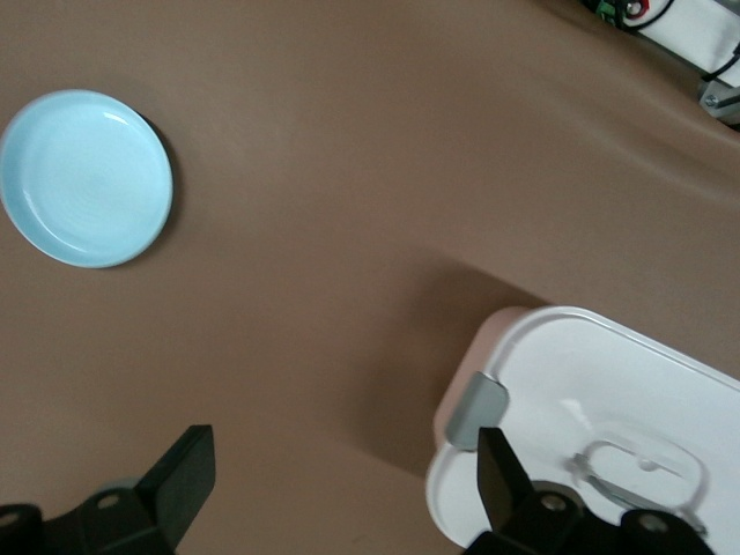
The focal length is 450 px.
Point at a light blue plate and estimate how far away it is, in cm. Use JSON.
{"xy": [86, 176], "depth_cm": 49.2}
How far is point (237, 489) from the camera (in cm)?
54.6
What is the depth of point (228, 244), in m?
0.507
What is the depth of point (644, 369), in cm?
36.9
